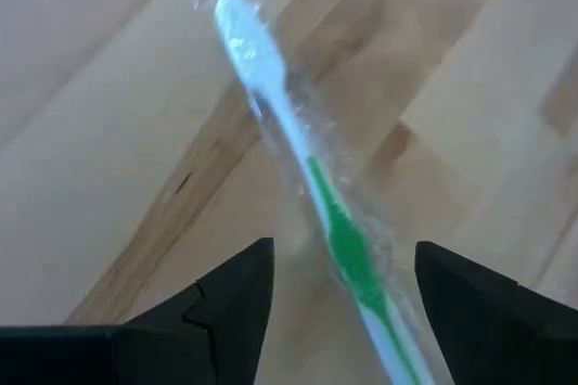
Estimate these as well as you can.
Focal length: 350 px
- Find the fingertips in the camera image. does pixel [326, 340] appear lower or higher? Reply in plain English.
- Pixel [326, 340] is lower in the camera image.
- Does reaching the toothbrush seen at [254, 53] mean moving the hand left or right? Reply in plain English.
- The lateral correction needed for the toothbrush seen at [254, 53] is to the left.
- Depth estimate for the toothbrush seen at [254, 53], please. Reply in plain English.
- Measured from the camera, the toothbrush seen at [254, 53] is 11.4 cm away.
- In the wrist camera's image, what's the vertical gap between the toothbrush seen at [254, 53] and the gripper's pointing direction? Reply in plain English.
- Seen from the wrist camera, the toothbrush seen at [254, 53] sits off the gripper axis vertically, at 5.9 cm up.
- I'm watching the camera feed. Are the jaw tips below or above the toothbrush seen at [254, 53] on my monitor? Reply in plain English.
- In the 2D image, the jaw tips are below the toothbrush seen at [254, 53].
